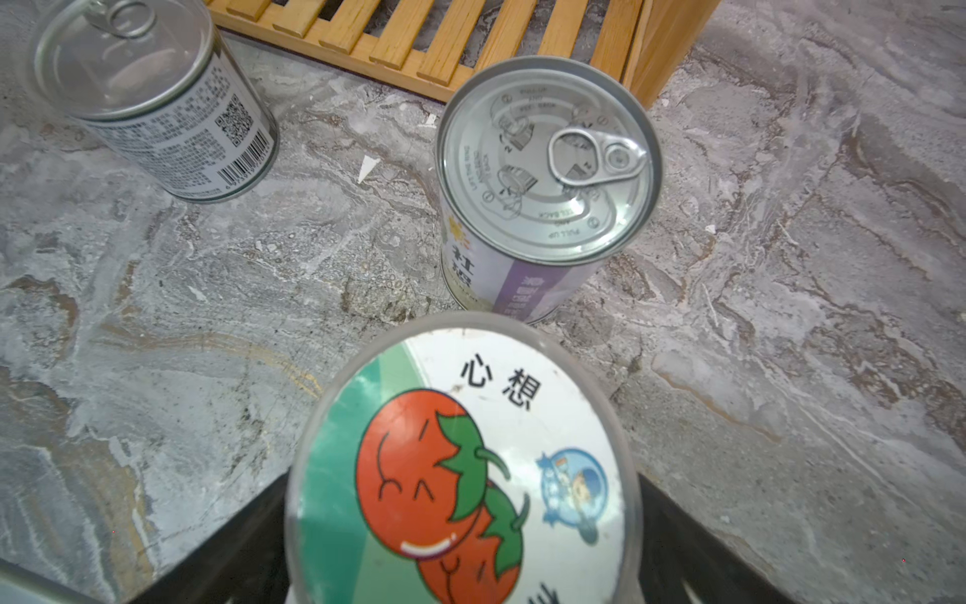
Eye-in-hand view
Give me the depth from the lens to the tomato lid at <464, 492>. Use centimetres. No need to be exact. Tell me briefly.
8 cm from the camera.
